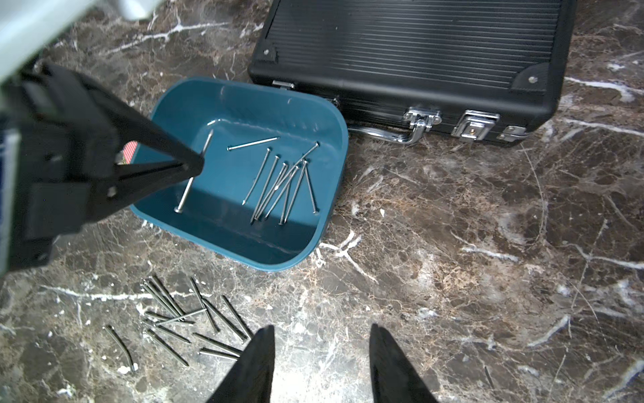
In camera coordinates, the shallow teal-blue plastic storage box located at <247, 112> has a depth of thirty centimetres.
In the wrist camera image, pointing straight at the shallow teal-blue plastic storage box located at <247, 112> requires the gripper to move up.
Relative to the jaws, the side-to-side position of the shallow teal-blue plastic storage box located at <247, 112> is ten centimetres left.
